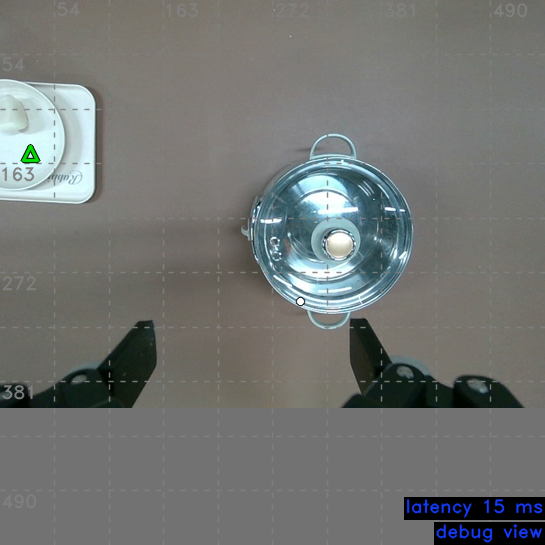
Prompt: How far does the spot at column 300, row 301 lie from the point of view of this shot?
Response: 0.508 metres

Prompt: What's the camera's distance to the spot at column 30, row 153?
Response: 0.616 metres

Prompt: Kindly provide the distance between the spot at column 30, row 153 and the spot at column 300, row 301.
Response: 0.568 metres

